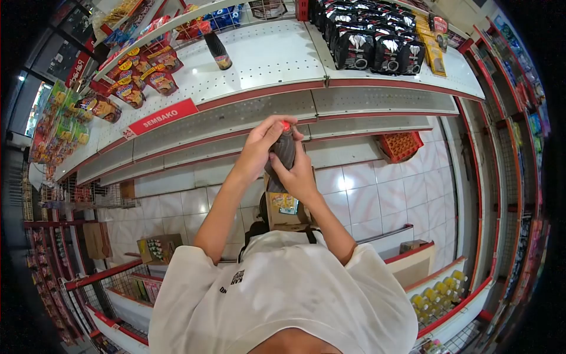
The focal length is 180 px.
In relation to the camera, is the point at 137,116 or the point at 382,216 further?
the point at 382,216

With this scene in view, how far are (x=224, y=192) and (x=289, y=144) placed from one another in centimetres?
14.9

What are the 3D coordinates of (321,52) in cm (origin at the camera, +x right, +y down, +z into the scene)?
(12.0, -35.5, 41.4)

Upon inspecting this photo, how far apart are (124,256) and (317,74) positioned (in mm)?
2758

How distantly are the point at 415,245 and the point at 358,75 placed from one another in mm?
1589

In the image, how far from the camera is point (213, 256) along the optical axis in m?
0.370

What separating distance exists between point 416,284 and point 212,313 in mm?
928

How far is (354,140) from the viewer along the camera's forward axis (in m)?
1.262

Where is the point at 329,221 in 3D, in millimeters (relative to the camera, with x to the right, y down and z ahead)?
(108, 92, 370)

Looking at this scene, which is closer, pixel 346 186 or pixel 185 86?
pixel 185 86

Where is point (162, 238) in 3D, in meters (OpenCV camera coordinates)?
(-0.989, 0.512, 1.255)

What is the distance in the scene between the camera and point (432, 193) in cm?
136.6

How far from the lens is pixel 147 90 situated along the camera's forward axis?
1.463ft

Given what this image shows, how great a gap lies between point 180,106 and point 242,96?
0.588ft

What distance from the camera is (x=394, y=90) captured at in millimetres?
634

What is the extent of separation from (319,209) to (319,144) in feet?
3.076

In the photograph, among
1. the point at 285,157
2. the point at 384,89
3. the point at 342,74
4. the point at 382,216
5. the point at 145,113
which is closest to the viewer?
the point at 285,157

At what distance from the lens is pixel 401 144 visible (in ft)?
3.640

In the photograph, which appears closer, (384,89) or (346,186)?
(384,89)

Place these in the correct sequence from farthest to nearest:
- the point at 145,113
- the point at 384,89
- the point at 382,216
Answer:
1. the point at 382,216
2. the point at 384,89
3. the point at 145,113

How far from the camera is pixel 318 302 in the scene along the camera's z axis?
206 mm

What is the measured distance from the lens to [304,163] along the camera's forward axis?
0.345m

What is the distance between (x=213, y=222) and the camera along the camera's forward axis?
0.349 meters
